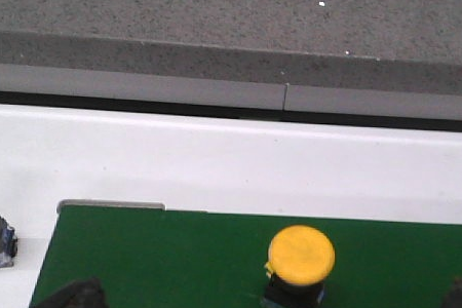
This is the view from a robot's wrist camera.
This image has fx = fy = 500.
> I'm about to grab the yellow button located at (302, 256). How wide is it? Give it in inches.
~1.5 in.
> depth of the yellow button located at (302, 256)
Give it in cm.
~28.6 cm.
